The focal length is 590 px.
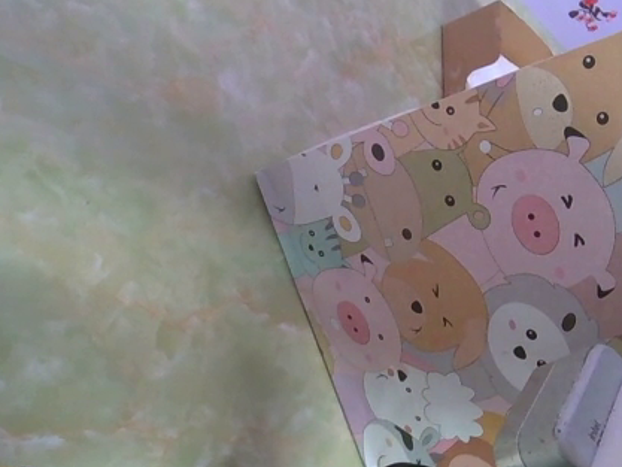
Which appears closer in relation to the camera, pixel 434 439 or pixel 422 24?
pixel 434 439

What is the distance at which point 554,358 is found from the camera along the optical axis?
0.267m

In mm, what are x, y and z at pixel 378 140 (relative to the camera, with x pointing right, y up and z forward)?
(33, 45, 291)

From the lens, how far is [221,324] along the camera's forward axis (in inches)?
12.51

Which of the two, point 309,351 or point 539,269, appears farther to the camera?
point 309,351

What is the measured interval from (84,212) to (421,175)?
0.522 ft

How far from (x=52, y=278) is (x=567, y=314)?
22.8 cm

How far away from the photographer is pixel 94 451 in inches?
10.02

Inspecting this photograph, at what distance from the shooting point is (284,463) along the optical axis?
0.331 meters

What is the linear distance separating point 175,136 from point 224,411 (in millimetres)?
150

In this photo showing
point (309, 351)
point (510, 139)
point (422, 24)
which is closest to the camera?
point (510, 139)

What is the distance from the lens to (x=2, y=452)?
228mm

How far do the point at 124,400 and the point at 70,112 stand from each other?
0.137 meters

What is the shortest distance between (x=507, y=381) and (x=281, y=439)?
5.22 inches

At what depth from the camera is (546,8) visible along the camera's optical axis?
74.0cm

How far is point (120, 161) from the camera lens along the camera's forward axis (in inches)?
11.53

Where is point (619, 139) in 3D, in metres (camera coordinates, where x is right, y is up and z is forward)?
(0.117, 0.035, 0.222)

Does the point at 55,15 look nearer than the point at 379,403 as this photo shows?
Yes

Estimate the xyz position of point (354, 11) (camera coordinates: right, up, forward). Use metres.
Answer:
(0.033, 0.171, 0.465)

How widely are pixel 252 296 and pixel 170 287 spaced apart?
2.16 inches

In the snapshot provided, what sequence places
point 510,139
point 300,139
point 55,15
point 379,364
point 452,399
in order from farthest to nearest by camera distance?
point 300,139 > point 379,364 > point 452,399 > point 55,15 > point 510,139

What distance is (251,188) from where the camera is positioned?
35.3 cm

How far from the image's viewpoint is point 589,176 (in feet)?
0.765
